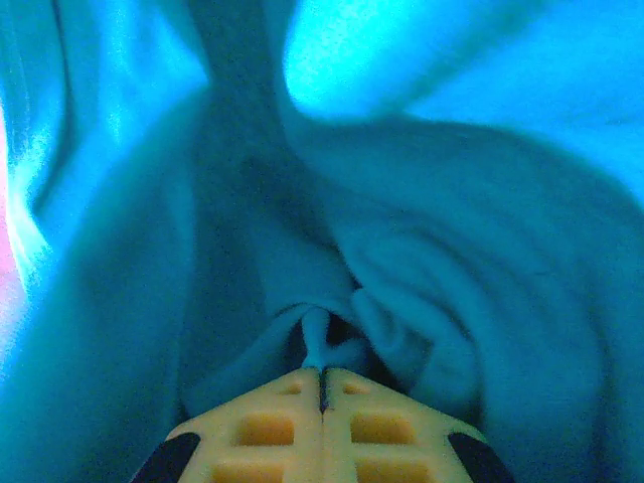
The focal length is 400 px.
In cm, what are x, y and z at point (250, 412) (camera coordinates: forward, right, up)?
(7.1, -1.2, -3.0)

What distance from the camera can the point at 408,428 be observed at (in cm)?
6.8

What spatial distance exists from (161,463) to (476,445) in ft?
0.152

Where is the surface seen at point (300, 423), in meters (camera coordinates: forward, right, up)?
(0.067, -0.003, -0.031)

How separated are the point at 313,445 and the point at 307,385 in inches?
0.80

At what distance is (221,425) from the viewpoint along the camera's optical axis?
2.61 inches

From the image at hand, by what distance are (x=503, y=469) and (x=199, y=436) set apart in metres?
0.045

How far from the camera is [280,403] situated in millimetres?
73

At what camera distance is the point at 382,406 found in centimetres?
7.1

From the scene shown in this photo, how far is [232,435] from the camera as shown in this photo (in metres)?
0.065

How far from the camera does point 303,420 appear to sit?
2.65 inches

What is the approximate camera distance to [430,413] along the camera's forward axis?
0.069 m

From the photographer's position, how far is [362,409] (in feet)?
0.233

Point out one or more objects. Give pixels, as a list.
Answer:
- t-shirt [423,202]
